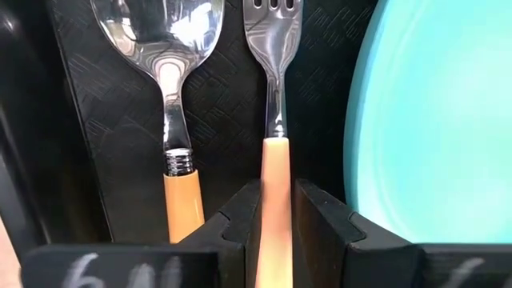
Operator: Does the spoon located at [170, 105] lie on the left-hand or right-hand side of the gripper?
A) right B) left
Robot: B
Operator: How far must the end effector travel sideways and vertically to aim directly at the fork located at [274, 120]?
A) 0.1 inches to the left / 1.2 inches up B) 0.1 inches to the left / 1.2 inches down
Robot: A
